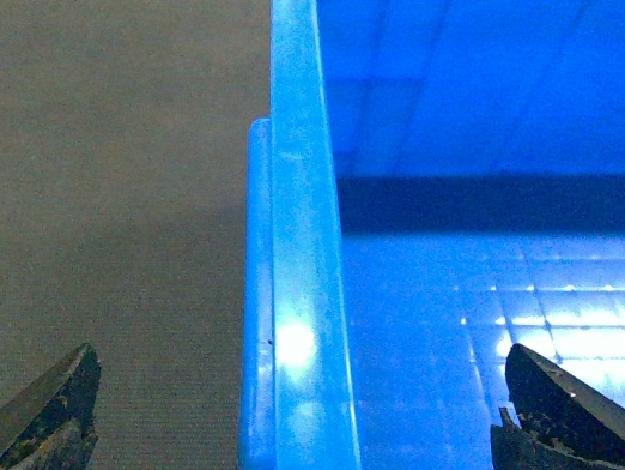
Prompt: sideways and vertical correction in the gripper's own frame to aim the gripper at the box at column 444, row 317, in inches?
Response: Shift 3.8 in to the right and 4.0 in down.

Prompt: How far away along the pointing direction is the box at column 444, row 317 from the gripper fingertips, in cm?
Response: Around 14.4 cm to go.

